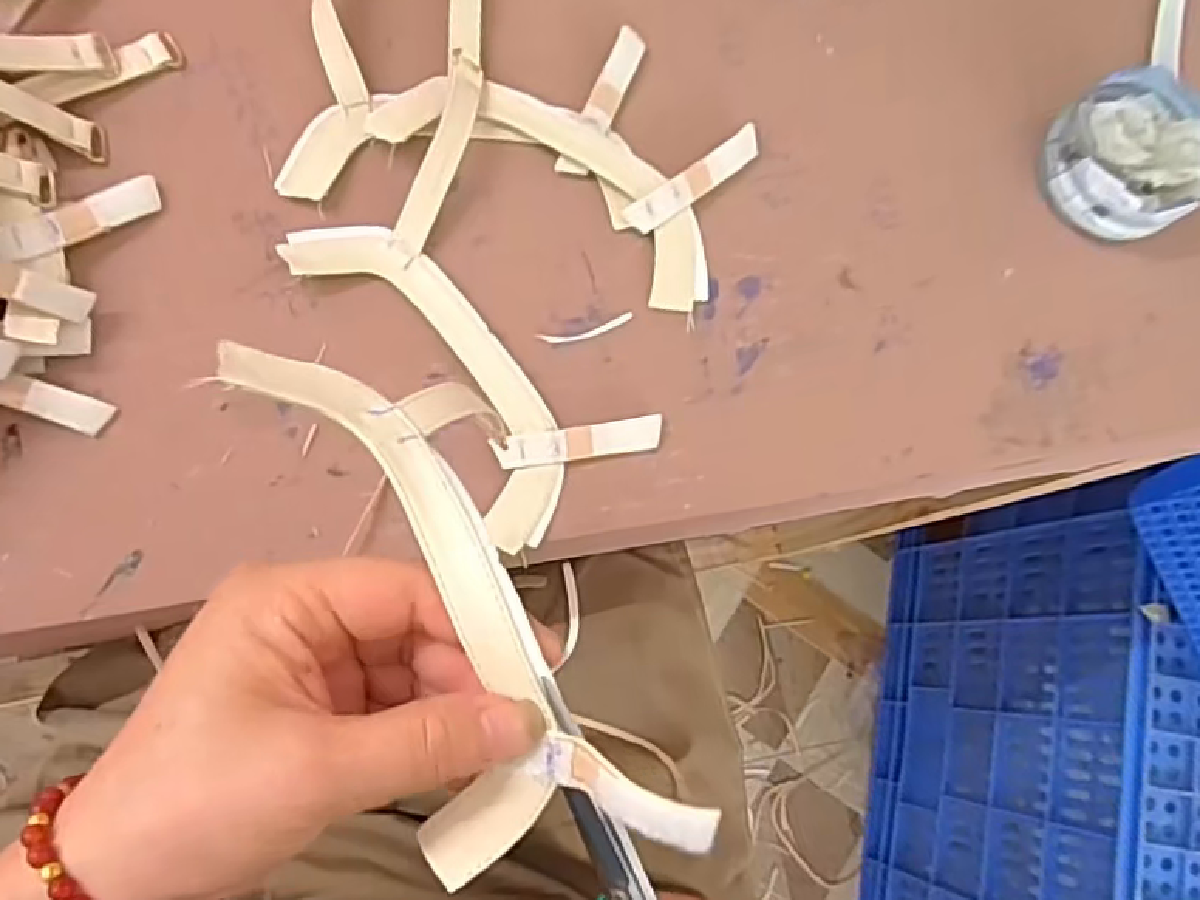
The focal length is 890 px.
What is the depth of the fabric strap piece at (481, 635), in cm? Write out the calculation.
Endpoints: (223, 344), (705, 853)
True size: about 17.9 cm
Apparent size = sqrt((705 - 223)^2 + (853 - 344)^2) = 701 px
Distance from the camera = focal length * true size / apparent size = 890 * 17.9 / 701 = 22.7 cm
